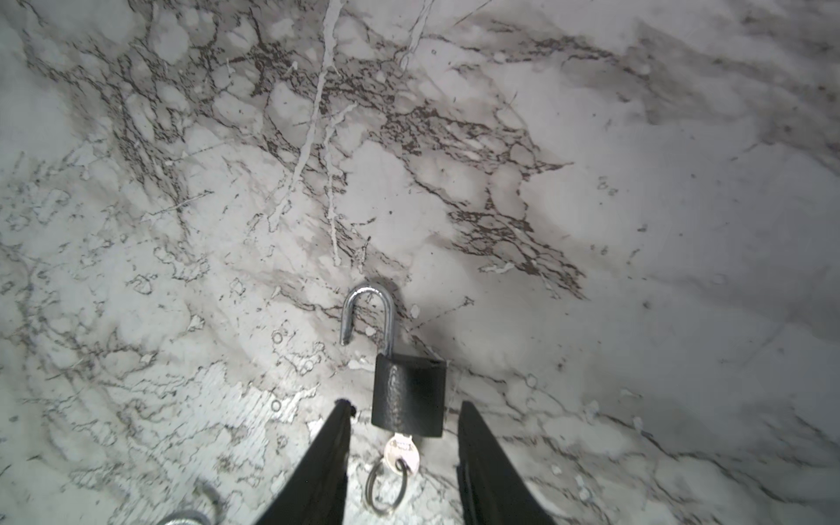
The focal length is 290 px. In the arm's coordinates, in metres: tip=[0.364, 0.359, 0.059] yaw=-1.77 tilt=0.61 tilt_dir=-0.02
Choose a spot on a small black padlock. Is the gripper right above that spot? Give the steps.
Small black padlock: pixel (408, 394)
Going straight down, the gripper lands at: (413, 387)
Gap right in the image: about -0.002 m
Gap up in the image: about -0.004 m
Image right, in the arm's axes = (cos(yaw), sin(yaw)) = (cos(-1.77), sin(-1.77)) = (-0.198, -0.980)
Image up, in the arm's axes = (-sin(yaw), cos(yaw)) = (0.980, -0.198)
Move = gap right * image right + gap up * image up = -0.002 * (-0.198, -0.980) + (-0.004) * (0.980, -0.198) = (-0.004, 0.003) m
Target = tip + move = (0.364, 0.359) + (-0.004, 0.003) = (0.360, 0.362) m
Distance to move = sqrt((-0.004)^2 + 0.003^2) = 0.005 m
Lined up (within 0.02 m)? 0.005 < 0.02, so yes
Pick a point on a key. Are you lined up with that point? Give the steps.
Key: pixel (403, 449)
Going straight down, the gripper lands at: (413, 387)
Gap right in the image: about -0.005 m
Gap up in the image: about -0.029 m
Image right, in the arm's axes = (cos(yaw), sin(yaw)) = (cos(-1.77), sin(-1.77)) = (-0.198, -0.980)
Image up, in the arm's axes = (-sin(yaw), cos(yaw)) = (0.980, -0.198)
Move = gap right * image right + gap up * image up = -0.005 * (-0.198, -0.980) + (-0.029) * (0.980, -0.198) = (-0.027, 0.011) m
Target = tip + move = (0.364, 0.359) + (-0.027, 0.011) = (0.337, 0.370) m
Distance to move = sqrt((-0.027)^2 + 0.011^2) = 0.029 m
Lined up (within 0.02 m)? 0.029 >= 0.02, so no
